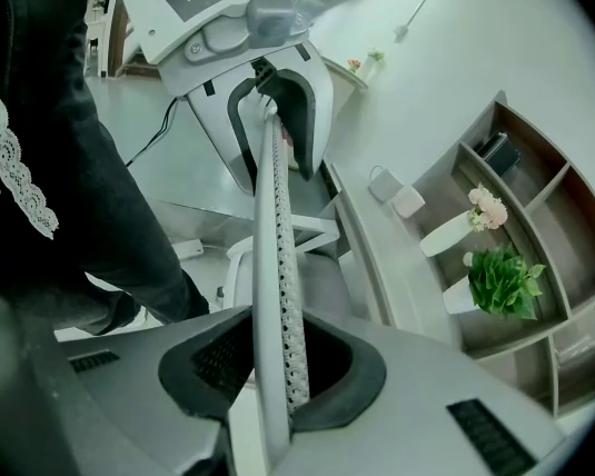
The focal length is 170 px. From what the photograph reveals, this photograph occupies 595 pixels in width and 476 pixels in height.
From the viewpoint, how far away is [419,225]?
0.62 m

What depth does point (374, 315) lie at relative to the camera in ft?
1.17

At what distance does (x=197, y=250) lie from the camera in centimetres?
78.8

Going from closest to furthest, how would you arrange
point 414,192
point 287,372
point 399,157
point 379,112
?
point 287,372 < point 414,192 < point 399,157 < point 379,112

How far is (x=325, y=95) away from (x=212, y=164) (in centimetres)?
91.2

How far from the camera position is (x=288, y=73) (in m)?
0.09

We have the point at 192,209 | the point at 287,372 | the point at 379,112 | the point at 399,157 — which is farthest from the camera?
the point at 379,112

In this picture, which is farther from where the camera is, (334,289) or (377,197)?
(334,289)

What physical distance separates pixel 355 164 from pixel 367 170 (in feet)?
0.44

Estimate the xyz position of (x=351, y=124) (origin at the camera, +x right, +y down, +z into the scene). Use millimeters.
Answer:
(425, -836, 1075)

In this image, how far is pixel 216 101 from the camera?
0.281 feet

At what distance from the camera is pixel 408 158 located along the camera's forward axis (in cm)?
71.1

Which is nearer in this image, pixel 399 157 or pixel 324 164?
pixel 399 157

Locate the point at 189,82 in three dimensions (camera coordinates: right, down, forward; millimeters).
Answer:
(-69, -103, 71)

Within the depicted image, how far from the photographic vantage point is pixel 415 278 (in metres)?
0.39

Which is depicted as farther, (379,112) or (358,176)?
(379,112)

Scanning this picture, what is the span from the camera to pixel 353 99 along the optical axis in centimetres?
106.1

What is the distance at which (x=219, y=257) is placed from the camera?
86.5 centimetres

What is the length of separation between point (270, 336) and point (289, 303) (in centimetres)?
1.8

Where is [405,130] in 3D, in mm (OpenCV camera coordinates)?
(583, -548, 716)

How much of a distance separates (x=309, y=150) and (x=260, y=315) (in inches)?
4.90

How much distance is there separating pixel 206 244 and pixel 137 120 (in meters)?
1.03

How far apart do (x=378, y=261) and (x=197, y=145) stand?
43.20 inches
